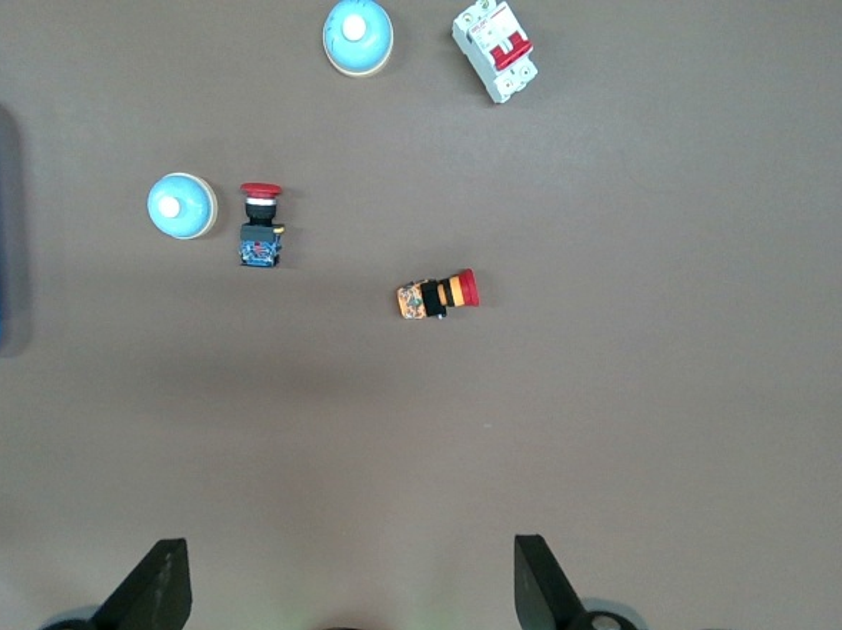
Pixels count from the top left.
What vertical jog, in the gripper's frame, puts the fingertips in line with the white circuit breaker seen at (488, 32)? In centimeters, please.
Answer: 27.8 cm up
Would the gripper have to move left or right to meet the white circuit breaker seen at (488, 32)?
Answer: right
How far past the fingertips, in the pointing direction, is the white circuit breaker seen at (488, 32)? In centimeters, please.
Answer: approximately 31.1 cm
